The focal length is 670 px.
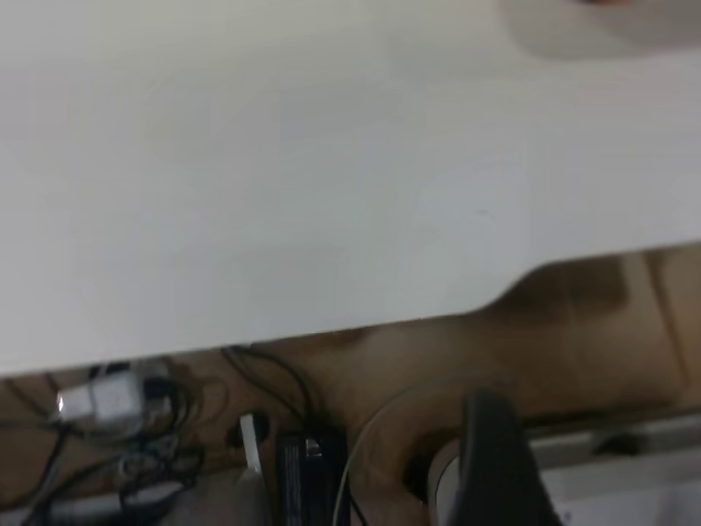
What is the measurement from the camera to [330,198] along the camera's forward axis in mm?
443

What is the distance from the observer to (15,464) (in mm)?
1280

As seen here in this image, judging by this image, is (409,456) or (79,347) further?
(409,456)

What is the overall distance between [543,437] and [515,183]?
682 millimetres

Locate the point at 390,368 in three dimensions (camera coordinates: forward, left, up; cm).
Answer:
(131.1, -6.4, -19.1)

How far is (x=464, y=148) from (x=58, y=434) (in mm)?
1122

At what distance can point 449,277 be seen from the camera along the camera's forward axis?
0.44 meters

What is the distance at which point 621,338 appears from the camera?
52.15 inches

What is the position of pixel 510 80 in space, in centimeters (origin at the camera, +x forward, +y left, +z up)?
(45.3, -10.3, 12.8)

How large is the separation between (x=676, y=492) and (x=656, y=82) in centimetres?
50.1

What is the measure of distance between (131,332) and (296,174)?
147mm

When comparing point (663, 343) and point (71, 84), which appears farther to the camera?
point (663, 343)

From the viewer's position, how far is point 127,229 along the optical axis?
1.441ft

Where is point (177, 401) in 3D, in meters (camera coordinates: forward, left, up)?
(1.296, 0.346, -0.251)

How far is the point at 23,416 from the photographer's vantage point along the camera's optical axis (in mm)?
1286

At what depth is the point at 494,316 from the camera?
1.32 m

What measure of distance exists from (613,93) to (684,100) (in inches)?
1.85

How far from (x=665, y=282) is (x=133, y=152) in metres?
1.17

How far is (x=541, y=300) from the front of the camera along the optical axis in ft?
4.35

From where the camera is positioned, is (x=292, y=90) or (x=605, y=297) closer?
(x=292, y=90)

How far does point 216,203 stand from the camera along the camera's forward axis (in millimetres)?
441
